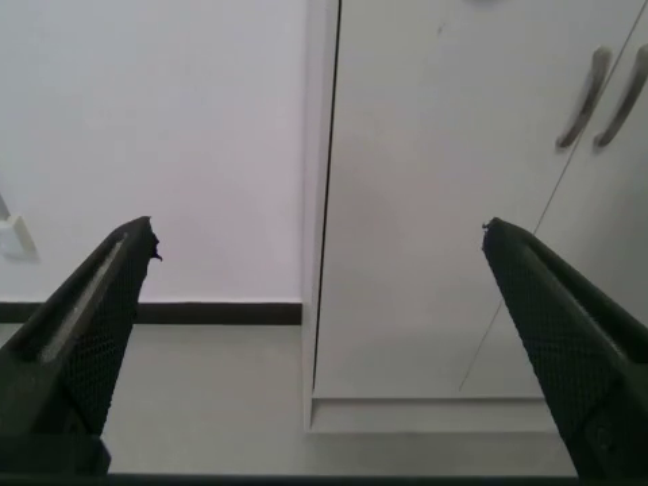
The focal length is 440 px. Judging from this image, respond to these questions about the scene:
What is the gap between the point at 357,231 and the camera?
453mm

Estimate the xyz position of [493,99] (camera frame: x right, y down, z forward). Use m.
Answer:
(0.138, -0.118, 0.378)

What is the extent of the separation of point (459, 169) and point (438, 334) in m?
0.25

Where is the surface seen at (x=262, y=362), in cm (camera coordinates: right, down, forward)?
(-11.9, 22.7, 83.2)

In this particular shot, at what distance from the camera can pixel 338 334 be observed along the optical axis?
0.57 meters

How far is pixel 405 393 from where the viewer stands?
68.9 cm

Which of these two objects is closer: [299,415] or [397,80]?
[397,80]

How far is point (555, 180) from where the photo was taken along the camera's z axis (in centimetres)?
43.8

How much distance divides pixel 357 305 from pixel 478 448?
0.43m

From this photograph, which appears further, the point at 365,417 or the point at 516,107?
the point at 365,417

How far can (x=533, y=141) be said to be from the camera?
1.340ft

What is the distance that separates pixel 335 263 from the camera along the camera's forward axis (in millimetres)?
480

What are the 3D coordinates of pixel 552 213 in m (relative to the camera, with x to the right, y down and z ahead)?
(0.228, -0.029, 0.465)

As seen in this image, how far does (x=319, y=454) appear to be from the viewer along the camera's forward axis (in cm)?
73.5

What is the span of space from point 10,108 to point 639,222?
784 millimetres

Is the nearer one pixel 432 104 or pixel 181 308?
pixel 432 104

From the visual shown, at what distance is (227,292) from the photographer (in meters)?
0.83

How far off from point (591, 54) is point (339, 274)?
294 mm

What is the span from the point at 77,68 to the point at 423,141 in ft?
1.52

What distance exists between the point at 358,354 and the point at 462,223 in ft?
0.79

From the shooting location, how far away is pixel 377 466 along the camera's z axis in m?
0.72
